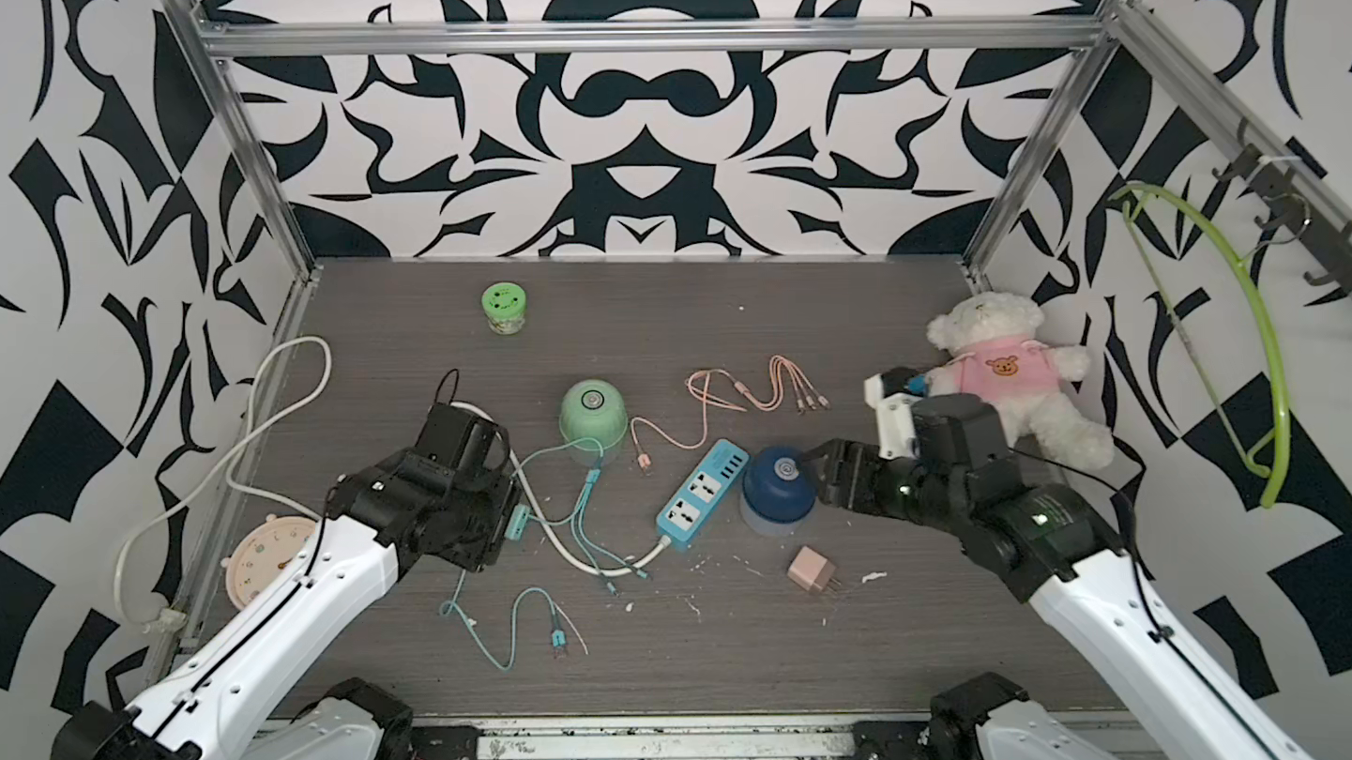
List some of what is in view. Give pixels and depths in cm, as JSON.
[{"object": "pink charger plug cube", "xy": [811, 570], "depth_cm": 86.5}, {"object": "green lidded round tin", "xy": [505, 305], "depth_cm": 109.9}]
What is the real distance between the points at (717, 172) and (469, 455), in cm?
68.2
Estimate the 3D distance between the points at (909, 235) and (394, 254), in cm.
89.8
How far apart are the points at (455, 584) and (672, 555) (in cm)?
27.0
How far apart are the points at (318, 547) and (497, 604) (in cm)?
39.5
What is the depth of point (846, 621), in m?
0.856
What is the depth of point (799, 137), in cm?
108.9
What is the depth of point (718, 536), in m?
0.914
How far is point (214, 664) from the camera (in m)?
0.440
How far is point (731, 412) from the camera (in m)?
1.025
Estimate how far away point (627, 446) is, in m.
0.992
